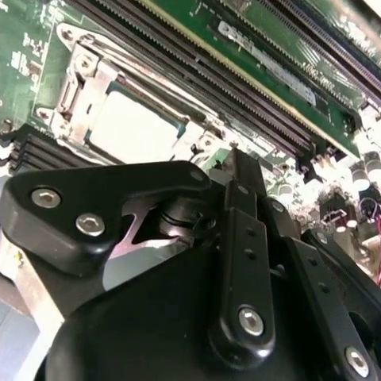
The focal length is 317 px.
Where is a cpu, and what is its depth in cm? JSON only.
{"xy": [132, 128], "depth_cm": 16.4}
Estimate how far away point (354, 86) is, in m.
0.14
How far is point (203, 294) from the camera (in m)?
0.07
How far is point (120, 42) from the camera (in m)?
0.14
